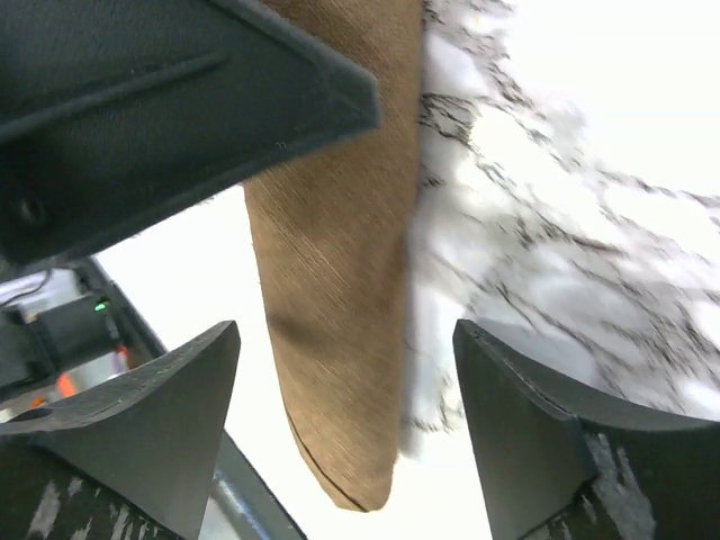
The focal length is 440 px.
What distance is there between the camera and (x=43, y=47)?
7.2 cm

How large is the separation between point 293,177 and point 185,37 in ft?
0.162

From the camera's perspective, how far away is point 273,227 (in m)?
0.133

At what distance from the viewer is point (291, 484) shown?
30.4cm

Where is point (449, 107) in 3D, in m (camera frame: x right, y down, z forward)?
(0.026, -0.049, 0.130)

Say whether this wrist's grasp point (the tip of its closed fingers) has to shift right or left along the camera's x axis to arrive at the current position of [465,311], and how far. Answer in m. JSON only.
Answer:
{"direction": "right", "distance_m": 0.041}

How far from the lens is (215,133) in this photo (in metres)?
0.088

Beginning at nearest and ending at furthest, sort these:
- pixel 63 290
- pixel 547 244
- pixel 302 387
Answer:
pixel 547 244 < pixel 302 387 < pixel 63 290

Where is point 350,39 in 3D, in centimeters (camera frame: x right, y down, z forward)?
(-0.3, -5.9, 11.1)

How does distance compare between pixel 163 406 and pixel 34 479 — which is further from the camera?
pixel 163 406

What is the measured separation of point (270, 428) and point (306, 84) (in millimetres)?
255

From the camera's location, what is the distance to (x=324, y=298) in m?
0.140

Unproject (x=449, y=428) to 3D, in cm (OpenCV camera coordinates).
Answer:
(3.5, 6.3, 17.7)

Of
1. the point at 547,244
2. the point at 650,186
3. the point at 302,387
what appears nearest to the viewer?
the point at 650,186

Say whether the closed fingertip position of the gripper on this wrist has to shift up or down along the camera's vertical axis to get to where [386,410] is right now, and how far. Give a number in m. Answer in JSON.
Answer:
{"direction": "down", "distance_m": 0.033}

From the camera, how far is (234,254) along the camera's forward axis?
0.814 feet

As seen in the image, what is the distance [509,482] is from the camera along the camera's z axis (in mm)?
95

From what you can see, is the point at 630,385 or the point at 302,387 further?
the point at 302,387

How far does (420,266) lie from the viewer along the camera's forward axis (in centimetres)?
15.9

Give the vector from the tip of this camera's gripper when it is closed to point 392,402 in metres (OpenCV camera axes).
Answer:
(0.017, 0.030, 0.020)

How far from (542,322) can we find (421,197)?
5.5cm

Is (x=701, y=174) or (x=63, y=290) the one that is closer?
(x=701, y=174)

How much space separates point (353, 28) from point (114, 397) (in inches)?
3.94

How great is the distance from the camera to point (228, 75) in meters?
0.084

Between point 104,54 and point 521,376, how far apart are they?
0.100m

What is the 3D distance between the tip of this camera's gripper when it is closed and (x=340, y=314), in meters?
0.009

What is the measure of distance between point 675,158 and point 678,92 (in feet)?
0.045
